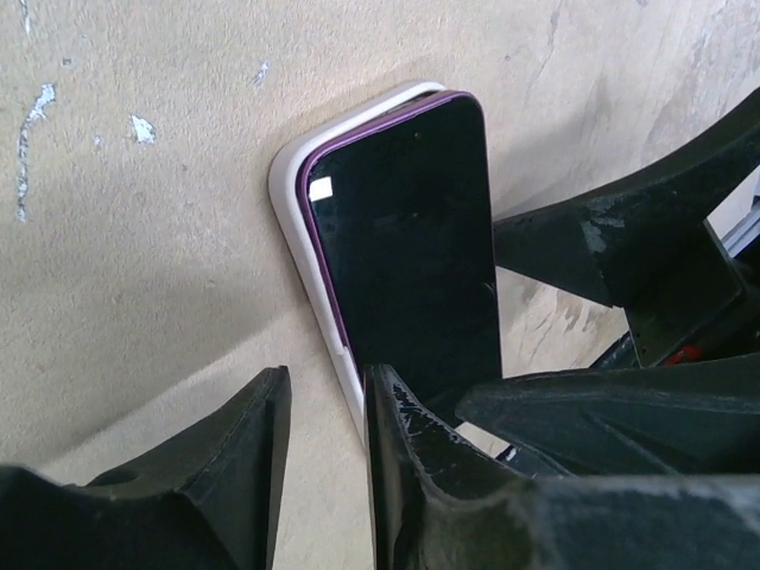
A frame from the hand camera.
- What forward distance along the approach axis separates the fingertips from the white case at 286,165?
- 0.043 m
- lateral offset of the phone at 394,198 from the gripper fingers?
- right by 0.021 m
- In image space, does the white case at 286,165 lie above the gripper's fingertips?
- yes
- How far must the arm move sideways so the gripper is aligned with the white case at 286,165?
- left by 0.012 m
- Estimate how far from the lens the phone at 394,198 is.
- 0.170 m
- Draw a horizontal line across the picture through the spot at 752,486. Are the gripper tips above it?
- yes
